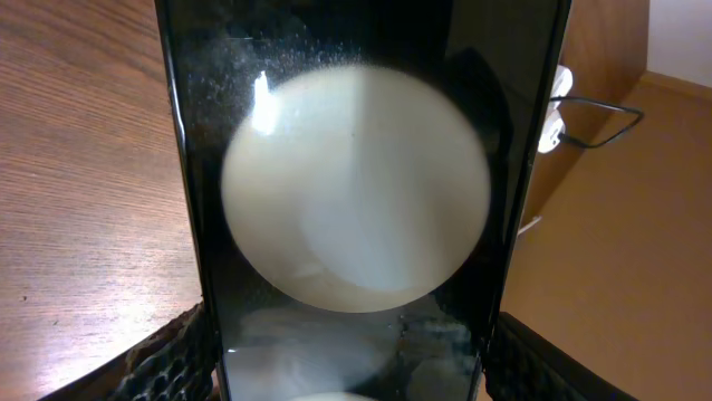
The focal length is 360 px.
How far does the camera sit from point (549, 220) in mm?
794

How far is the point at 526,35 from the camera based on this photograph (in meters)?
0.069

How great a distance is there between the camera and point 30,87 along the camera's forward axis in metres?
0.173

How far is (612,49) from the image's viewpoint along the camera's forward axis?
58.0 centimetres

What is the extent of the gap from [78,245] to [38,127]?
80 mm

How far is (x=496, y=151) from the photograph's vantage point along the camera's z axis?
79 mm

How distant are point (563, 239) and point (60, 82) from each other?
0.848 meters

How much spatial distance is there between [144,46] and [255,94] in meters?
0.161

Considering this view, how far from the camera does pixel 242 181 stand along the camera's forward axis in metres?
0.080

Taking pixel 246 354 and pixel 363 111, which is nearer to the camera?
pixel 363 111

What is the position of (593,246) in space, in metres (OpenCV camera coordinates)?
(0.485, 0.094, 0.735)

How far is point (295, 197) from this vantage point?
0.270 ft

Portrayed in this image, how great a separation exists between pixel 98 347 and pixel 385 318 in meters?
0.291

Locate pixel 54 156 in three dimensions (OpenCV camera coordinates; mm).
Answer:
(-163, -23, 193)

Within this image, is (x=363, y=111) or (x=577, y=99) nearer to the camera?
(x=363, y=111)

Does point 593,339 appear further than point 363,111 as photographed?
Yes

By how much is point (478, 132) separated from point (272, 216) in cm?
4.9

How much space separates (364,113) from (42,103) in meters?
0.190

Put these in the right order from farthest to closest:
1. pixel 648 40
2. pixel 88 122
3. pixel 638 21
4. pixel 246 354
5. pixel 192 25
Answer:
pixel 648 40
pixel 638 21
pixel 88 122
pixel 246 354
pixel 192 25

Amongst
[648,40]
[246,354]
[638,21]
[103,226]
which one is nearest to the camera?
[246,354]

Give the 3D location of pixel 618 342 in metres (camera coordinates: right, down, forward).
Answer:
(0.493, 0.266, 0.671)

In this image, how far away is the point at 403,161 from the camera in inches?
3.16

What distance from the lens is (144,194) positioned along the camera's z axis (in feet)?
0.772
